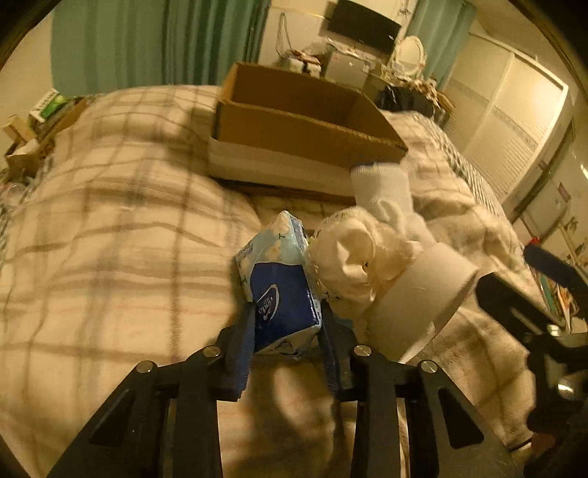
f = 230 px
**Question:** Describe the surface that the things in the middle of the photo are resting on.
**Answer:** They are resting on a rumpled beige cloth with a faint checked pattern, like a bed cover.

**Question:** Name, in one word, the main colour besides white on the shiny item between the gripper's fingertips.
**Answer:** Blue

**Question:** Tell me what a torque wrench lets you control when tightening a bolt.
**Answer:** How much turning force is applied

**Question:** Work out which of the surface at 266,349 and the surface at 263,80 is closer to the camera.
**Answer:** The surface at 266,349.

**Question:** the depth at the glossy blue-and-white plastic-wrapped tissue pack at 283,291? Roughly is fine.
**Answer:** 0.11 metres.

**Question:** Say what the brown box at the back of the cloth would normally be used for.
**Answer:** A box like that is normally used for storing or carrying things.

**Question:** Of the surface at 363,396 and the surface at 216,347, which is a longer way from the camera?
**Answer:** The surface at 216,347.

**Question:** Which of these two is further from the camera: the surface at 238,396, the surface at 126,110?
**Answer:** The surface at 126,110.

